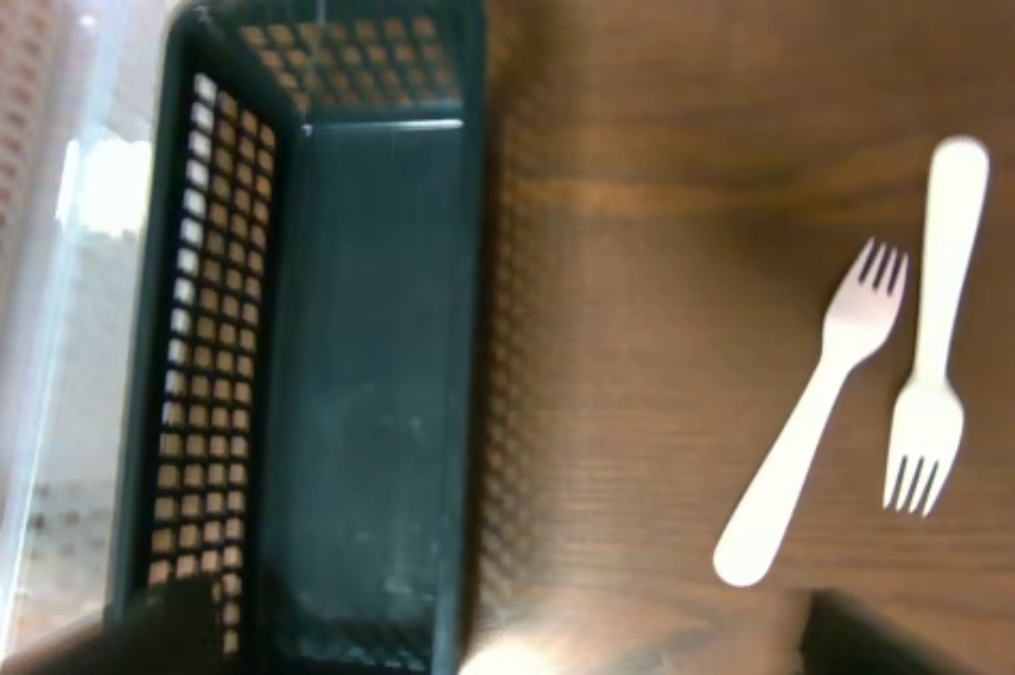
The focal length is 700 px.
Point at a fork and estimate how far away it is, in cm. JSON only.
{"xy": [860, 319], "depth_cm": 29.1}
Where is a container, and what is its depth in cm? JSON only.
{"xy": [300, 406], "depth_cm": 33.3}
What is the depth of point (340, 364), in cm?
33.2
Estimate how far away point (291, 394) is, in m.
0.33
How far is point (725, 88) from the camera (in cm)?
31.7
